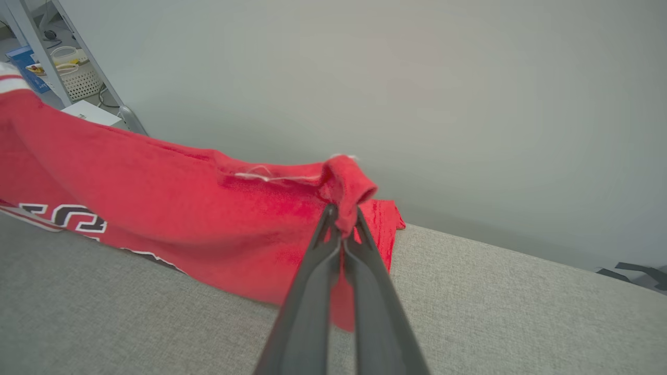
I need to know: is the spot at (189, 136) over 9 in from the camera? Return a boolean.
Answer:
true
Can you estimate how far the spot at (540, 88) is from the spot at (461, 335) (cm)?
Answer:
Estimated: 26.1 cm.
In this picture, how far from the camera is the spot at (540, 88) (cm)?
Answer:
I'd estimate 26.5 cm.
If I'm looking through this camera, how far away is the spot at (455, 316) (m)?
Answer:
Roughly 0.206 m.
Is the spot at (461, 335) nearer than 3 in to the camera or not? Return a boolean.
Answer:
false
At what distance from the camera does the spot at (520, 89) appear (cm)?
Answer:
About 27.3 cm.
